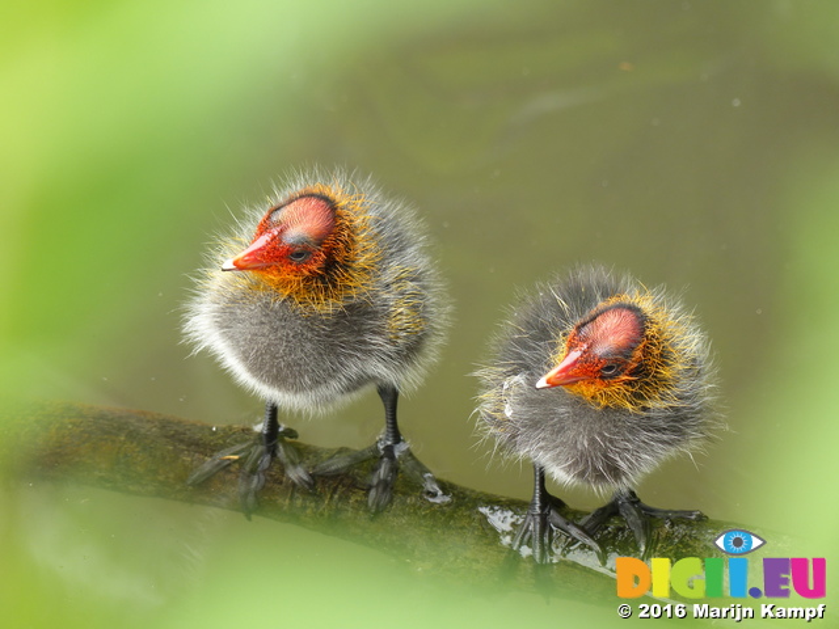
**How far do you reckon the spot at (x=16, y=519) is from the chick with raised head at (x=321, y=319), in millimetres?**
93 mm

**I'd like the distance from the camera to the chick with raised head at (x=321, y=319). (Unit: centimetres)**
29.9 cm

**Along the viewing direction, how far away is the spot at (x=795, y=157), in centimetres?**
38.0 cm

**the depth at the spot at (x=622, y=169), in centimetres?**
38.9 cm

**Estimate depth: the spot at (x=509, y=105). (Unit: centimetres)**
40.1 cm

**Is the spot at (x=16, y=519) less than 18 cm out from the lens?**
no

